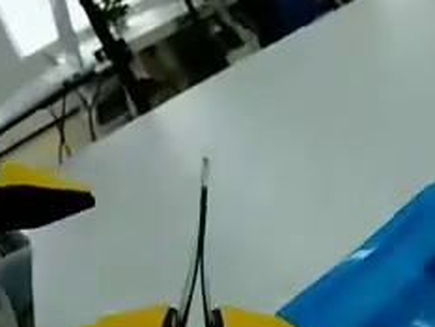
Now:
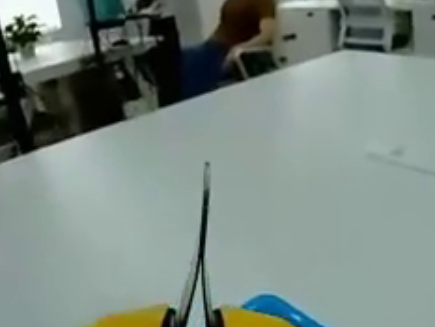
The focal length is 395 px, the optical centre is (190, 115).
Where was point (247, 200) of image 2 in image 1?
[381, 111]
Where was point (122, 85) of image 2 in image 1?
[221, 36]
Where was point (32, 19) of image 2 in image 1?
out of view
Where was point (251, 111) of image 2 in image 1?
[360, 29]
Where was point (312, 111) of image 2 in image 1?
[420, 19]
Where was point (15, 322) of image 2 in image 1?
[172, 269]
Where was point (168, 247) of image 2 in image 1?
[315, 167]
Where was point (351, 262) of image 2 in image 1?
out of view
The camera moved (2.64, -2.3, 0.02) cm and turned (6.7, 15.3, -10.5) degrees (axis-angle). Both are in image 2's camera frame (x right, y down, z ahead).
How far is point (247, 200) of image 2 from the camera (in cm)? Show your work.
In image 1: (381, 111)
Lens distortion: too large to triangulate
Estimated depth: about 42.0 cm
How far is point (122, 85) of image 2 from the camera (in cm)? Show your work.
In image 1: (221, 36)
Lens distortion: small
With the camera's turn undone = (221, 36) rotated by (-6.7, -15.3, 10.5) degrees = (125, 80)
Parallax in y = 80 - 85 = -5 px, too small to triangulate
Estimated depth: about 255.7 cm
